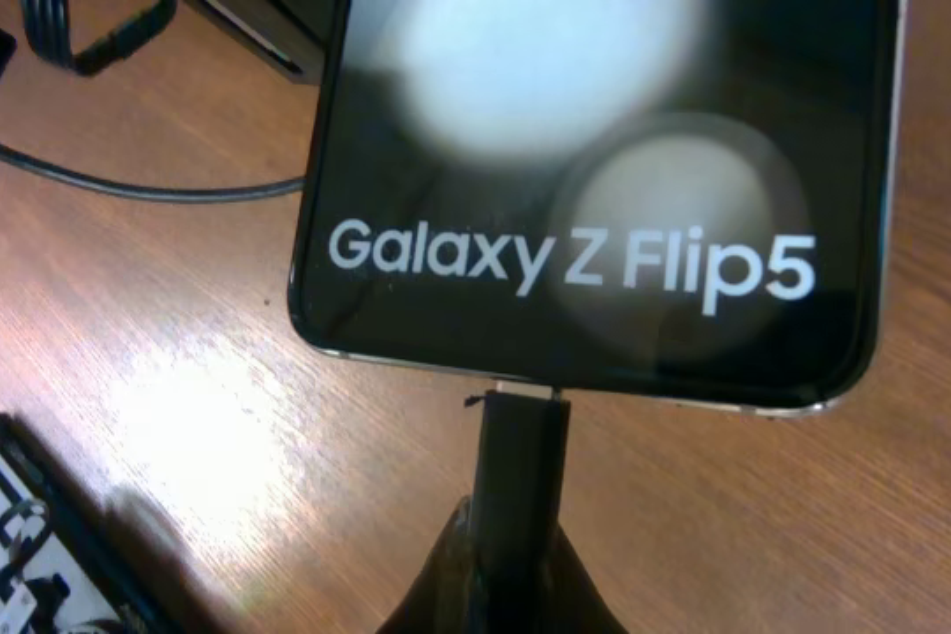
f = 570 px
Using the camera on my hand, how far up or down is the phone from where I point? Answer in a sentence.
In the gripper's frame, the phone sits relative to its pointing line, up or down, at 2.1 inches up.
lateral offset of the phone from the gripper fingers? Answer in a sentence.
The left/right gap between the gripper fingers and the phone measures 0.4 inches to the right.
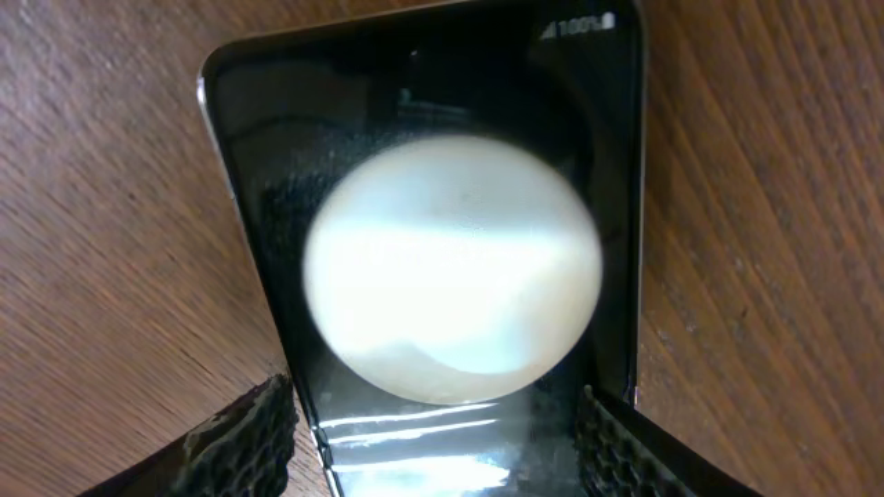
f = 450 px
Using the camera on my hand, how far up or down is the phone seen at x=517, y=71 from where I point? Answer in a sentence.
In the gripper's frame, the phone sits relative to its pointing line, up or down, at 2.6 inches up.
lateral offset of the phone from the gripper fingers? Answer in a sentence.
The left/right gap between the gripper fingers and the phone measures 0.5 inches to the right.
